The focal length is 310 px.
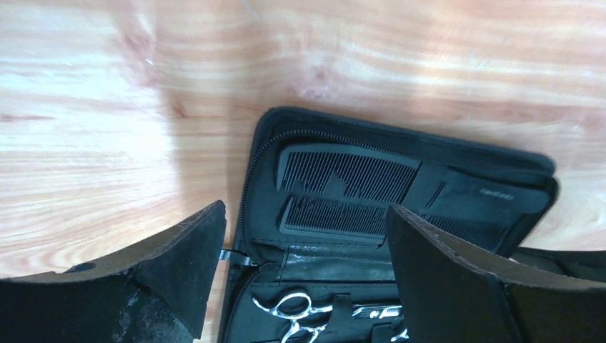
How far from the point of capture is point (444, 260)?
8.6cm

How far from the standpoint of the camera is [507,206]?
0.754 feet

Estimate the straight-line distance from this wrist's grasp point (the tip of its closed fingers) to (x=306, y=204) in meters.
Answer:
0.038

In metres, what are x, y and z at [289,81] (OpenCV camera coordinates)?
(-0.011, -0.051, 0.170)

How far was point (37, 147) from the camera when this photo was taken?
5.93 inches

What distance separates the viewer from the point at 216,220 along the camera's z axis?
0.129m

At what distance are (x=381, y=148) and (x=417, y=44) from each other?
0.216 feet

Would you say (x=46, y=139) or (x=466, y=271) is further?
(x=46, y=139)

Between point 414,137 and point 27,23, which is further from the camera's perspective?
point 414,137

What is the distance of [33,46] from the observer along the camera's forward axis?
0.444ft

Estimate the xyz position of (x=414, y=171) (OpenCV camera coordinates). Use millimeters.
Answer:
(64, -2, 186)

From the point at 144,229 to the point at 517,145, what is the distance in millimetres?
264

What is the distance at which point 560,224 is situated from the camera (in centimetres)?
28.0

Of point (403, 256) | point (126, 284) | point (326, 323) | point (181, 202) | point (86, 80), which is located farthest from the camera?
point (326, 323)

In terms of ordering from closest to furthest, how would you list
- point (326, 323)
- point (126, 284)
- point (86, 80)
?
point (126, 284), point (86, 80), point (326, 323)

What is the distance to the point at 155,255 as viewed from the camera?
0.083m

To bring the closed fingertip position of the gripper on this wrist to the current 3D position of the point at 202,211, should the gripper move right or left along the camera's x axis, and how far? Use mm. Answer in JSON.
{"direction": "left", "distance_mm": 42}

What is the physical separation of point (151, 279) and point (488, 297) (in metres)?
0.078

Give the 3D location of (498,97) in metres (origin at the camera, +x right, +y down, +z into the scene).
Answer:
(0.130, -0.053, 0.209)

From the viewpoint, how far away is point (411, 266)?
11.1 centimetres

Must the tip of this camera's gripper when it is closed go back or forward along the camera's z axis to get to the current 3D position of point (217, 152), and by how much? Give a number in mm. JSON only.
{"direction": "forward", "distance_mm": 25}

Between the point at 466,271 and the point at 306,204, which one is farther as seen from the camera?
the point at 306,204

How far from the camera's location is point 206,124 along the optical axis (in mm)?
167

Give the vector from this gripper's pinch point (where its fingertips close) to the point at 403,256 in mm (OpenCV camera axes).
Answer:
(39, 15, -28)

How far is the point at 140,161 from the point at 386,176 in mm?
138

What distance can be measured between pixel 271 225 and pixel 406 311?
0.095m

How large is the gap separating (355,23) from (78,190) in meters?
0.174
